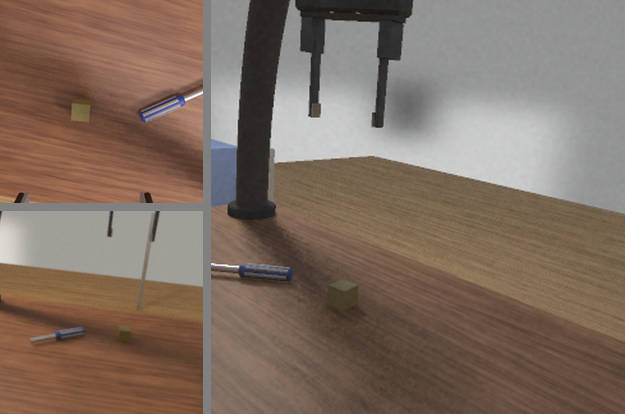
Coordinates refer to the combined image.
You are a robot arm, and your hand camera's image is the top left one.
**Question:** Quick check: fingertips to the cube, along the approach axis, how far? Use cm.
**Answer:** The cube is 19.9 centimeters ahead.

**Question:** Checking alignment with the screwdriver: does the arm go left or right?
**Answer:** For the screwdriver, it's right.

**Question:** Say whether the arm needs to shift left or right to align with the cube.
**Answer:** Left!

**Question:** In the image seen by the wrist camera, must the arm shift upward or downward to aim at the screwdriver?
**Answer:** The gripper should go up.

